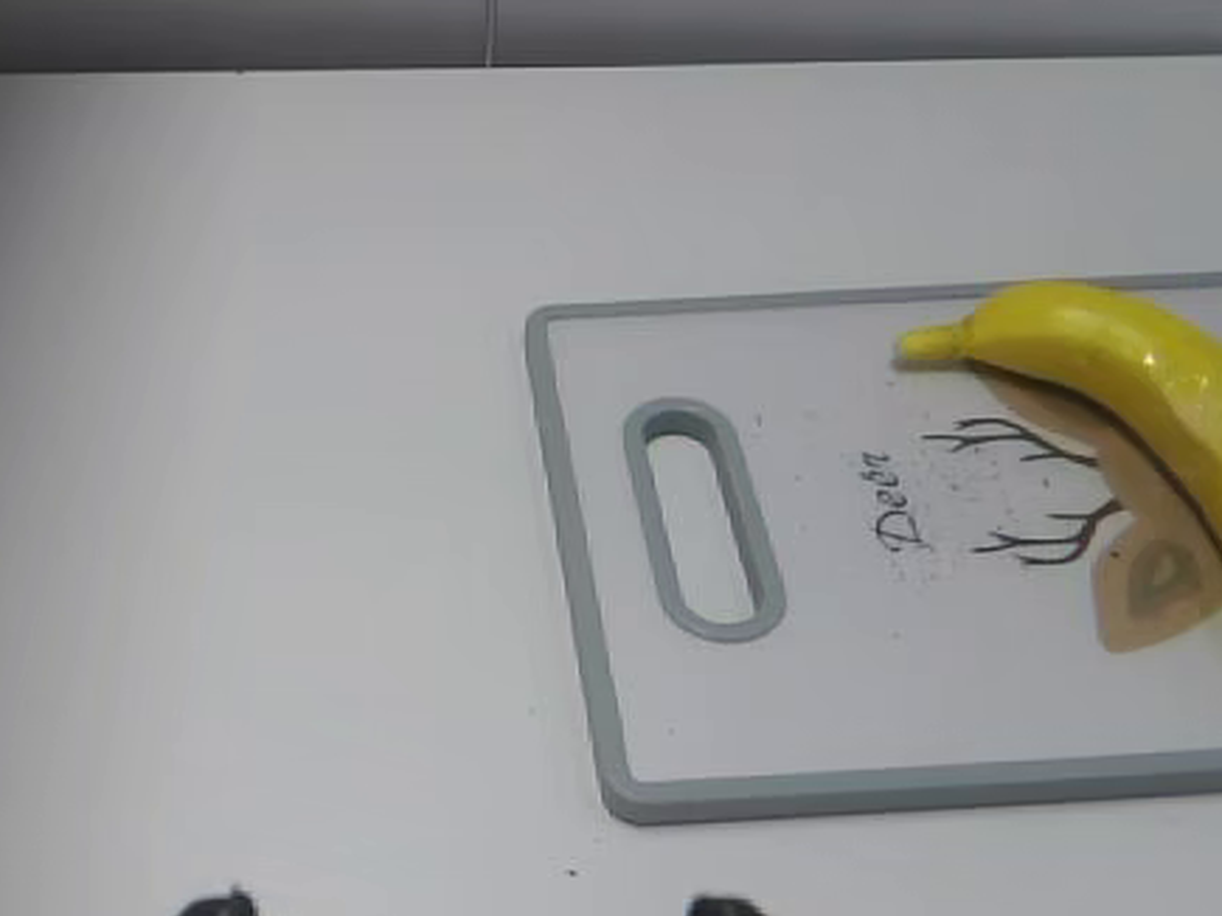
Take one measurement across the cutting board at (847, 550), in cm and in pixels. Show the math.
Actual size ≈ 20.9 cm
Endpoints: (563, 567), (1202, 531)
Size in pixels = √((1202 - 563)² + (567 - 531)²) = 640 px
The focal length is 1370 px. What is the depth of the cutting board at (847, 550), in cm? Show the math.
Distance = focal length · actual size / size in pixels = 1370 · 20.9 / 640 = 44.7 cm
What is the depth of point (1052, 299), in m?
0.49
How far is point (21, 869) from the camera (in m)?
0.38
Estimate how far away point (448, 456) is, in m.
0.49
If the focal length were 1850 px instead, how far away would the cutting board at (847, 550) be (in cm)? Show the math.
Distance = focal length · actual size / size in pixels = 1850 · 20.9 / 640 = 60.4 cm
